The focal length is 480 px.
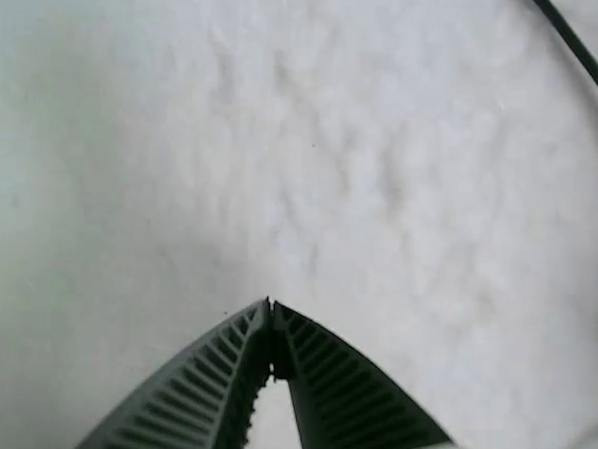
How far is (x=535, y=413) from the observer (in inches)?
5.85

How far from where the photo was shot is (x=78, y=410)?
177 mm

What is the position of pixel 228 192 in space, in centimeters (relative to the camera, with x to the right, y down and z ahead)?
(-2.5, -1.1, 17.2)

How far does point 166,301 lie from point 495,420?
0.117 metres

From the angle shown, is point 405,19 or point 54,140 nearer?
point 405,19

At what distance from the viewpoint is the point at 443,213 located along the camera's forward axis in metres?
0.158

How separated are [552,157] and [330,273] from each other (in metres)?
0.081

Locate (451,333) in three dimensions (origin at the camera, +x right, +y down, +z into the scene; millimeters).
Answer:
(49, 35, 155)

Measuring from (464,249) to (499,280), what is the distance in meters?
0.014

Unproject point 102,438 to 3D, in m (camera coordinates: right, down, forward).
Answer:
(-0.033, 0.036, 0.081)

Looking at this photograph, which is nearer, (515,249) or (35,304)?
(515,249)

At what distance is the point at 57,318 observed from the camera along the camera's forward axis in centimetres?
18.1

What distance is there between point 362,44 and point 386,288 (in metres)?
0.084

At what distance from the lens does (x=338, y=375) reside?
0.099m

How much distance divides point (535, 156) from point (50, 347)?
0.184 meters

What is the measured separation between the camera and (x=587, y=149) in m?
0.151

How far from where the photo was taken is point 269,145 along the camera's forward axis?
17.0cm

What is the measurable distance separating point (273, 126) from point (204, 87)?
0.030 meters

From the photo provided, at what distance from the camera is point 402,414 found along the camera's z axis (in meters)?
0.087

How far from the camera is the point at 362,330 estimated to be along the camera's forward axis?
16.0 centimetres
